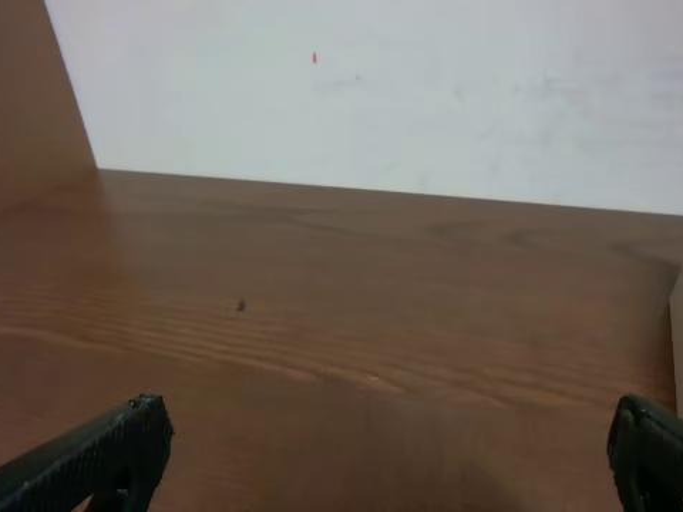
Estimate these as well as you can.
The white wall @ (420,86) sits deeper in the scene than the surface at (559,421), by ten inches.
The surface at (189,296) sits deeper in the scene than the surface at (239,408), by five inches.
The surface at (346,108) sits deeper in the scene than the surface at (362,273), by five inches.
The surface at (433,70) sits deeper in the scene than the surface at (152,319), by five inches.
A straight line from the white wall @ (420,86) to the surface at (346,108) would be four inches long.
